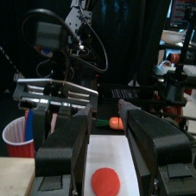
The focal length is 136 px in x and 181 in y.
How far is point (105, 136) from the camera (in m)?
0.47
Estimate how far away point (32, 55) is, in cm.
78.1
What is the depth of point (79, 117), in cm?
11.1
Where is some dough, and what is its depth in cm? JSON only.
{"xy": [105, 183], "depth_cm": 32.3}
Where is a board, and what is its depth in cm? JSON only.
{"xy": [107, 152], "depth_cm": 40.8}
